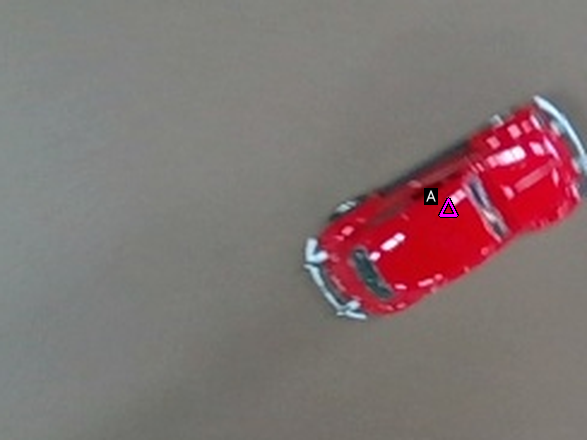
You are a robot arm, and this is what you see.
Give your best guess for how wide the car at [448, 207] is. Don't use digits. four centimetres
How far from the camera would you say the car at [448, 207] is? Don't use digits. thirty-four centimetres
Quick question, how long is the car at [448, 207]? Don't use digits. twelve centimetres
